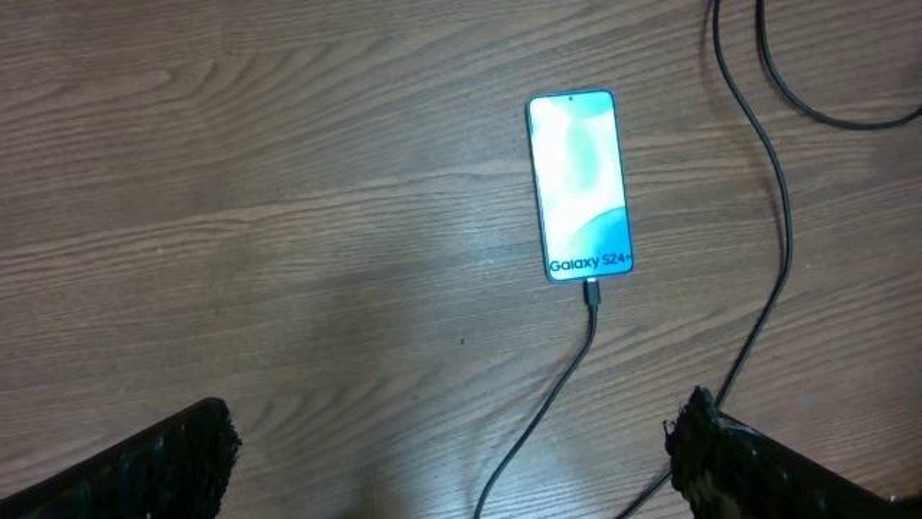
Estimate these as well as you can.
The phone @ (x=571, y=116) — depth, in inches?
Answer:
15.6 inches.
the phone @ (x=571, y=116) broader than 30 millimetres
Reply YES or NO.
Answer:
YES.
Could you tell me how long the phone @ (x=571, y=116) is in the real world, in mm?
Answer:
158 millimetres.
